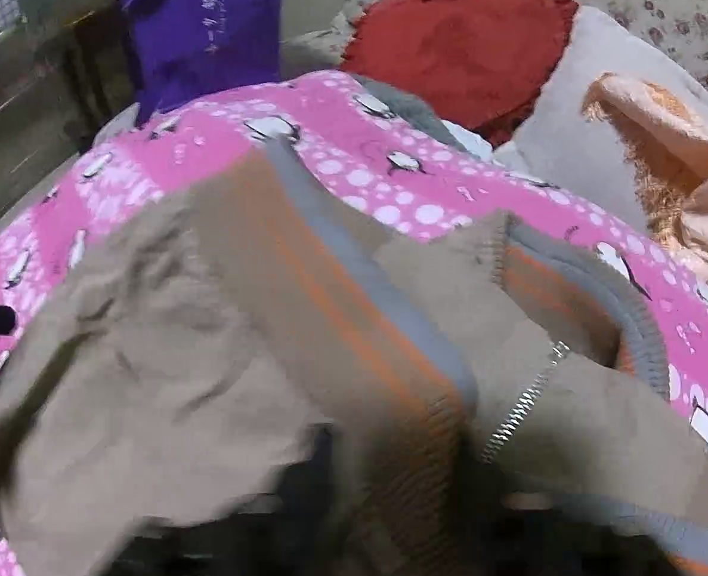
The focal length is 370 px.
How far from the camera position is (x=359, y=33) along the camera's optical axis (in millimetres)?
578

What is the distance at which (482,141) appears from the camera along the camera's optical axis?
515mm

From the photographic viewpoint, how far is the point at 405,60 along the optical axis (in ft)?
1.71

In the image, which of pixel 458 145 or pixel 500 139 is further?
pixel 500 139

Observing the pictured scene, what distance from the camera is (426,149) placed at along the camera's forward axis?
33.2cm

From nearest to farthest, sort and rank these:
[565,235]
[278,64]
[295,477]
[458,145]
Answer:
[295,477], [565,235], [458,145], [278,64]

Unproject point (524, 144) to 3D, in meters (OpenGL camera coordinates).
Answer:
(0.245, 0.222, -0.476)

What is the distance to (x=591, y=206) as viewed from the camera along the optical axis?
0.834 feet

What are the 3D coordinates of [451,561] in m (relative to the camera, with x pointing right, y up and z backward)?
(0.028, -0.081, -0.084)

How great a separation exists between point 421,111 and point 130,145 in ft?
1.02

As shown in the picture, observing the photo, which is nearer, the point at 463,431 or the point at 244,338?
the point at 463,431

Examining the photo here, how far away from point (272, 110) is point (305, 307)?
249mm

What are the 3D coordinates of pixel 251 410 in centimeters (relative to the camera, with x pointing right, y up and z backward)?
(-3.4, -3.9, -11.1)

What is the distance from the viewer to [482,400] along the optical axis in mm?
105

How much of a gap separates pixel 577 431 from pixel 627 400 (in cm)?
2.5

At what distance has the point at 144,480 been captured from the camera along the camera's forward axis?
10.0 centimetres

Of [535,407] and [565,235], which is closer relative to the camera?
[535,407]

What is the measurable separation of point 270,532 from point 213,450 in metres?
0.05

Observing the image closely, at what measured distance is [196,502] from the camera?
0.09 m

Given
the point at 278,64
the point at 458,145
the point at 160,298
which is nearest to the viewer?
the point at 160,298

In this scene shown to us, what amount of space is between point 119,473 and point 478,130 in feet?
1.96

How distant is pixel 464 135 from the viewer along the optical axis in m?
0.51

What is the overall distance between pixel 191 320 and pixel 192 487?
63 mm
